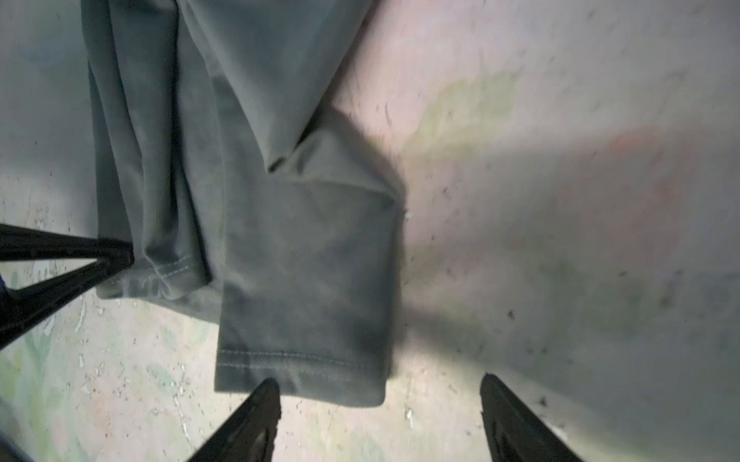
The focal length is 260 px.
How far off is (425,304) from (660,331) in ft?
0.265

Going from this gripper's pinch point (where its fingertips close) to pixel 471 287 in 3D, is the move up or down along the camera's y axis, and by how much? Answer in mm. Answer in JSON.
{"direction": "up", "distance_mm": 32}

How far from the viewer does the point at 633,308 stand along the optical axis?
91mm

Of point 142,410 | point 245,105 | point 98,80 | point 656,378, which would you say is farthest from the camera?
point 142,410

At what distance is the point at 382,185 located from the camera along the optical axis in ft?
0.390

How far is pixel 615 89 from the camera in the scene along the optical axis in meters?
0.090

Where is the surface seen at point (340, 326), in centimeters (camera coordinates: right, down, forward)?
(-1.7, 3.9, 12.6)

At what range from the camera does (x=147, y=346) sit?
203 mm

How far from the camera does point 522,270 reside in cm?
10.3

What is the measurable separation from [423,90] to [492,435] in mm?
125

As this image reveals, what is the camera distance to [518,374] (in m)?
0.106

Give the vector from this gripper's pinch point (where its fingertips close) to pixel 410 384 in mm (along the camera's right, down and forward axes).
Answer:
(17, 13, 29)

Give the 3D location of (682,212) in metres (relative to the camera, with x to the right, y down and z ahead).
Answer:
(0.101, -0.009, 0.086)

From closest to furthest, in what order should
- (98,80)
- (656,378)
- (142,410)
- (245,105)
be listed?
(656,378) < (245,105) < (98,80) < (142,410)

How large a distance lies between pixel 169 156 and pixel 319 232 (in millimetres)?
117

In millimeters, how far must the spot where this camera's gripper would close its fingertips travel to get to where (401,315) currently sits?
36

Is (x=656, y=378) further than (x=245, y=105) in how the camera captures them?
No

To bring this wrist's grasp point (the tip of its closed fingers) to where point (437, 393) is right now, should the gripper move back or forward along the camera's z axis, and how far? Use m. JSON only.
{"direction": "forward", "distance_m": 0.024}

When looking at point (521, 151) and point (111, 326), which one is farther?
point (111, 326)

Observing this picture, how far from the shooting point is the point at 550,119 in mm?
98

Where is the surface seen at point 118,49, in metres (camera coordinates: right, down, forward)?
(-0.153, -0.107, 0.156)

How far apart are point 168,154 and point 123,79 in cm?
4.7

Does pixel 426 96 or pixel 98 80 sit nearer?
pixel 426 96

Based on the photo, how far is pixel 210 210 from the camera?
158 millimetres

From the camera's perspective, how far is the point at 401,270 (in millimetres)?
121

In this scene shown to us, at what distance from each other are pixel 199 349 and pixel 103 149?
139mm

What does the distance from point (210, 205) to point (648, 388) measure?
0.219 m
